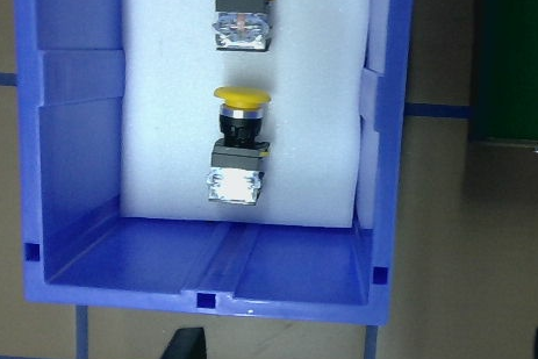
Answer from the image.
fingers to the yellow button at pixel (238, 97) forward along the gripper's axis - 8.2 inches.
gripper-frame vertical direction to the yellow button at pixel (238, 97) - Up.
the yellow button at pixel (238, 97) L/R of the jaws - Left.
